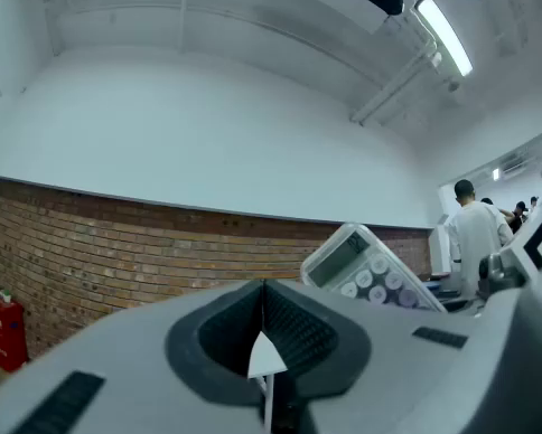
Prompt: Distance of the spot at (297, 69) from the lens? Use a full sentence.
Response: The spot at (297, 69) has a depth from the camera of 146.6cm.

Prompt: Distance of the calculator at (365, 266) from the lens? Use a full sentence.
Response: The calculator at (365, 266) has a depth from the camera of 15.2cm.

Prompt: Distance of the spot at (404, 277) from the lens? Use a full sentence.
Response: The spot at (404, 277) has a depth from the camera of 12.9cm.

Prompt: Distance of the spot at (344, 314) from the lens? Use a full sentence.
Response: The spot at (344, 314) has a depth from the camera of 6.9cm.

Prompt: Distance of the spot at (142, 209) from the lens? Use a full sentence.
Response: The spot at (142, 209) has a depth from the camera of 90.7cm.

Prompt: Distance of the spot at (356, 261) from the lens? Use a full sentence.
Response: The spot at (356, 261) has a depth from the camera of 15.9cm.

